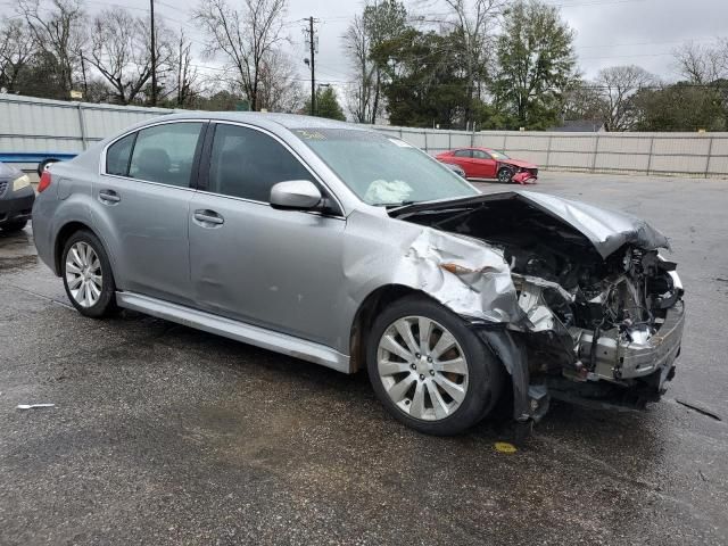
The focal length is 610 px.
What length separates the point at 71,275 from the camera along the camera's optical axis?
16.3ft

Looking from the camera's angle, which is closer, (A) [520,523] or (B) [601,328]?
(A) [520,523]

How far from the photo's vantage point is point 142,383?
3775mm

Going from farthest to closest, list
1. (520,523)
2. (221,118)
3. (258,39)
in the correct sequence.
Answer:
(258,39) > (221,118) > (520,523)

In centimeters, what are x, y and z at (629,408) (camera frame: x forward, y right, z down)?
(312, 136, 70)

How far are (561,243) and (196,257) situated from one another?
2.27 metres

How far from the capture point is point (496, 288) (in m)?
2.91

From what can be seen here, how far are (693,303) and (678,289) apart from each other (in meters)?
2.84

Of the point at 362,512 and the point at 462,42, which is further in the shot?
the point at 462,42

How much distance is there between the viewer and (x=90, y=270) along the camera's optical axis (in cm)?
480

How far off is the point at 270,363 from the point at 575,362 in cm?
206

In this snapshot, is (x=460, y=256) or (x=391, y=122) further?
(x=391, y=122)

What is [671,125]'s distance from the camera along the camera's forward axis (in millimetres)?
47594

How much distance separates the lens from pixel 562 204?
3.26 meters

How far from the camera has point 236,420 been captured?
11.0 ft

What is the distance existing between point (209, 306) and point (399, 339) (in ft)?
4.69

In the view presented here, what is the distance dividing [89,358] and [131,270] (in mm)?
685

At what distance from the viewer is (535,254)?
341 centimetres

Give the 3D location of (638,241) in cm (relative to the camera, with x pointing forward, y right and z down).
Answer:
(330, 149, -17)

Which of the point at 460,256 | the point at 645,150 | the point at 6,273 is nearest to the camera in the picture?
the point at 460,256

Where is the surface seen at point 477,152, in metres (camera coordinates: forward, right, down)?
(26.03, 4.83, -5.13)

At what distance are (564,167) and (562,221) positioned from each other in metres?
35.5

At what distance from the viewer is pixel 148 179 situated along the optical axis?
438 centimetres
